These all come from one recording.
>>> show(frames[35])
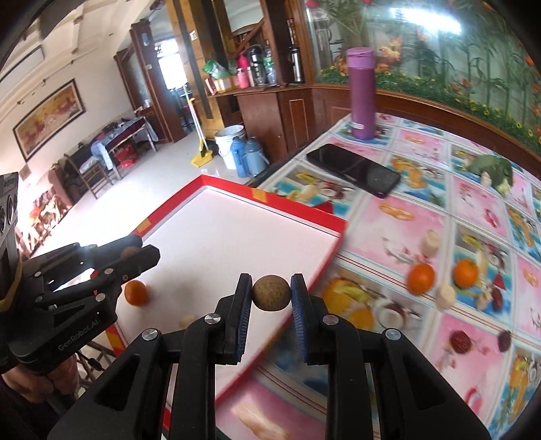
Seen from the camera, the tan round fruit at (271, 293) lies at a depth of 4 inches.
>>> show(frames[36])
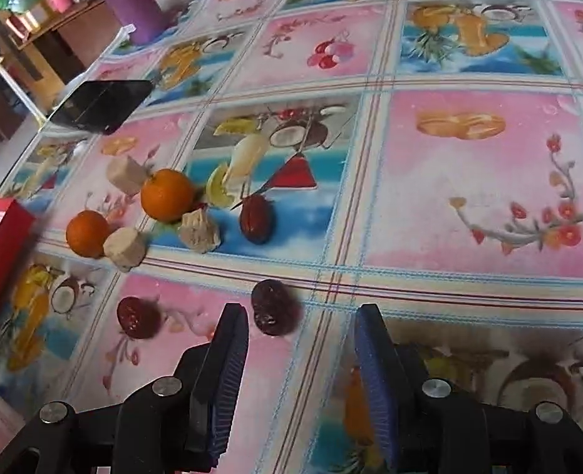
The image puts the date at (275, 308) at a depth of 7 inches.
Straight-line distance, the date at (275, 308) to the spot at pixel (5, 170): 132 inches.
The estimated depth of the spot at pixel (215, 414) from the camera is 3 inches.
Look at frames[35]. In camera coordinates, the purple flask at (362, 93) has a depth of 14 inches.
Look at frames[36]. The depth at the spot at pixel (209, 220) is 8 inches.
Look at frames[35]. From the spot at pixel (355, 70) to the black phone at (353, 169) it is 9 inches.
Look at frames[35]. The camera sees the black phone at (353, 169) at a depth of 13 inches.
